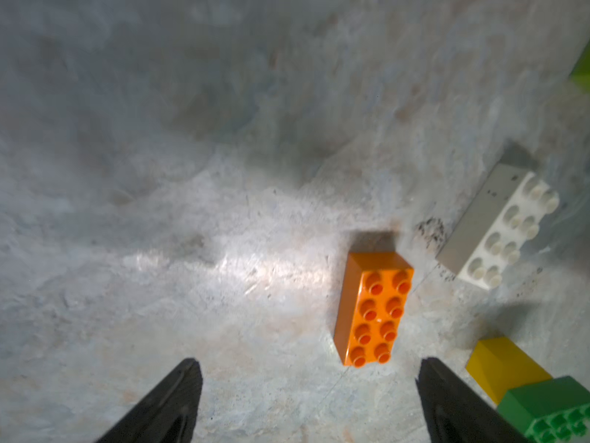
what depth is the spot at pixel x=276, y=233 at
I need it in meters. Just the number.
0.128

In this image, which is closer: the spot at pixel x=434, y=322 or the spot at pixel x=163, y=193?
spot at pixel x=163, y=193

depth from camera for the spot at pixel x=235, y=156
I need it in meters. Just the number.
0.110

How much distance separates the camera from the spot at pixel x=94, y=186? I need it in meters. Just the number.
0.105

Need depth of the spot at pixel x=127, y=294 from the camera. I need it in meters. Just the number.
0.124

